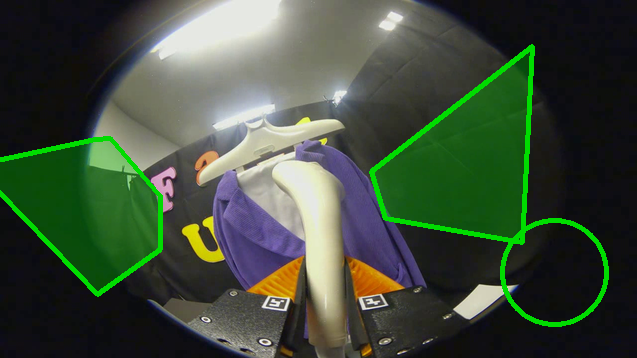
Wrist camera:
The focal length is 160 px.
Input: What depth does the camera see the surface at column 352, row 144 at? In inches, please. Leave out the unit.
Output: 43.0
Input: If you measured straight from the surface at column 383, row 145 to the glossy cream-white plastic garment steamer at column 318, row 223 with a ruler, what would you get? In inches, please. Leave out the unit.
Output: 32.9
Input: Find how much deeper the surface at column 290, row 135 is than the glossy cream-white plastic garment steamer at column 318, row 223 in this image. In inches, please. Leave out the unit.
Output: 8.5
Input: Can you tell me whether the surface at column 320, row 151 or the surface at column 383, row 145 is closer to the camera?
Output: surface at column 320, row 151
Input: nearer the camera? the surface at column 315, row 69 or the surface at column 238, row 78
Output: surface at column 238, row 78
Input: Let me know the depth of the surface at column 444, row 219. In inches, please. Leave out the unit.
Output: 22.4
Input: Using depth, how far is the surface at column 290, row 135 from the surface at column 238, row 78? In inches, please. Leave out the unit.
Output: 84.6
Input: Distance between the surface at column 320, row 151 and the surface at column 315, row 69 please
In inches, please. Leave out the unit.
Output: 101.0
